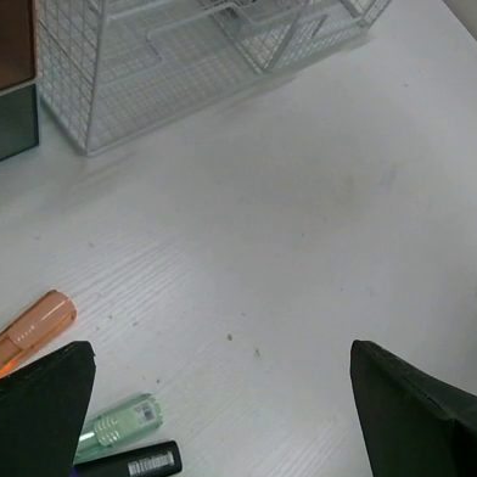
Q: what's the forward distance to the orange highlighter from the fingertips along the gripper's pointing direction
(Unit: mm) Number only.
A: 127
Q: how much to nudge the hand left or right for the orange highlighter
(Unit: mm)
A: left 129
